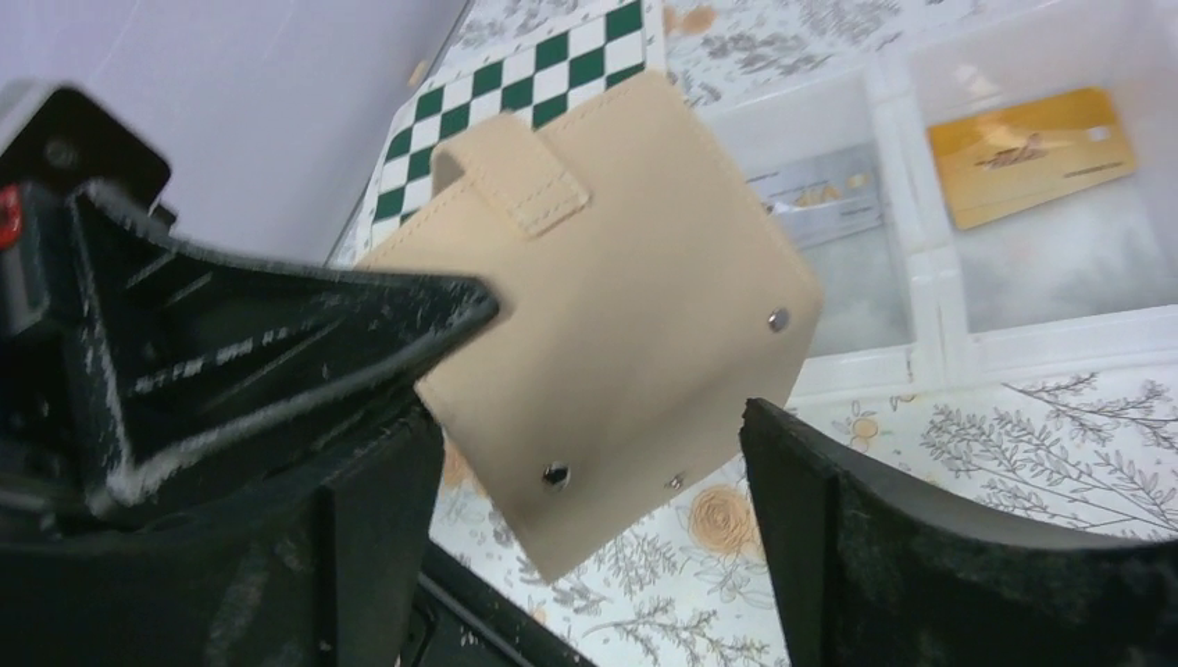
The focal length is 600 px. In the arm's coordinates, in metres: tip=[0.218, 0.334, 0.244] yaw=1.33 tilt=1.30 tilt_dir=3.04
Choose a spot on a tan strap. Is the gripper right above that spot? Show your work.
Tan strap: pixel (496, 153)
Going straight down, the gripper lands at: (591, 414)
Gap right in the picture ≈ -0.011 m
Gap up in the picture ≈ 0.063 m
Picture right, in the arm's axes = (cos(yaw), sin(yaw)) = (cos(1.33), sin(1.33)) = (0.238, 0.971)
Picture up, in the arm's axes = (-sin(yaw), cos(yaw)) = (-0.971, 0.238)
Move = gap right * picture right + gap up * picture up = -0.011 * (0.238, 0.971) + 0.063 * (-0.971, 0.238) = (-0.064, 0.004) m
New position = tip + move = (0.218, 0.334) + (-0.064, 0.004) = (0.154, 0.338) m
Distance to move = sqrt((-0.064)^2 + 0.004^2) = 0.064 m
Lined up (within 0.02 m)? 0.064 >= 0.02, so no
